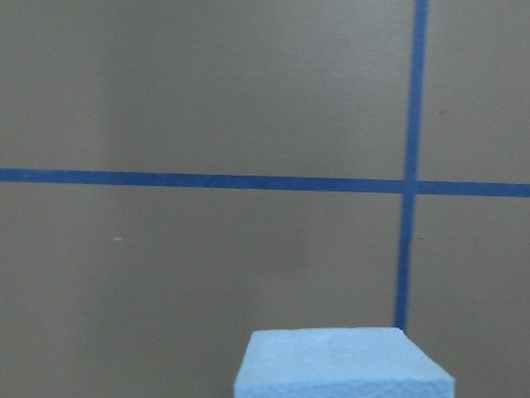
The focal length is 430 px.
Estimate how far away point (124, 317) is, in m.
0.319
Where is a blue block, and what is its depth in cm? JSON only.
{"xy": [327, 388], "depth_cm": 15.0}
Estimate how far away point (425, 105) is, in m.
0.322
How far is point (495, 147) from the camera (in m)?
0.323
